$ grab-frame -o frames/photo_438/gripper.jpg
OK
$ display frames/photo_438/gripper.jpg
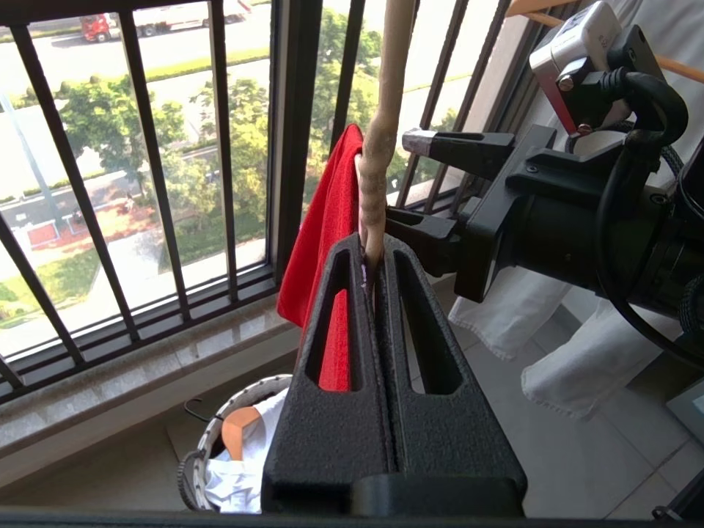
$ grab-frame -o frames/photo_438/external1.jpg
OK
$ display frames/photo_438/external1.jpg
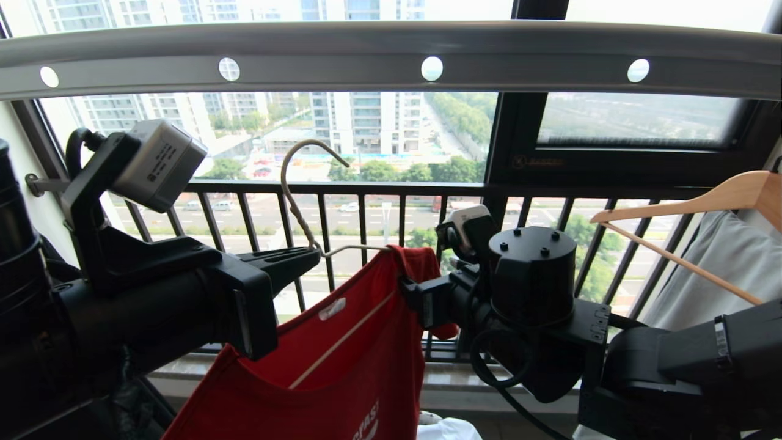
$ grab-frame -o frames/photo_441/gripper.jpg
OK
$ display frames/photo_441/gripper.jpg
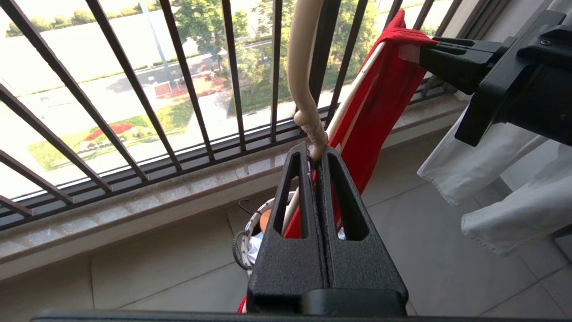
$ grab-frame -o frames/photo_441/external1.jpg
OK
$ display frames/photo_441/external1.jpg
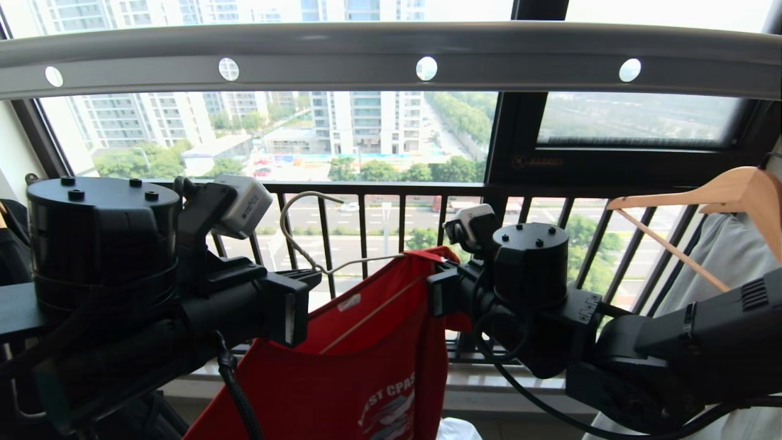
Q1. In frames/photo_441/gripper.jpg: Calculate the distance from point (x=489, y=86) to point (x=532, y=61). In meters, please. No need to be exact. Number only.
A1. 0.03

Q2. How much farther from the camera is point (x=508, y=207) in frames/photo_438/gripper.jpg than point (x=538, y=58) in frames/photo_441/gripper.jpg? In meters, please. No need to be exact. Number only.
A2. 0.05

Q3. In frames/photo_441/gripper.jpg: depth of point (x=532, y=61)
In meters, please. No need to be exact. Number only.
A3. 0.17

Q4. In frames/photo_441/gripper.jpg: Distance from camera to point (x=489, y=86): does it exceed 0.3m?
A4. no

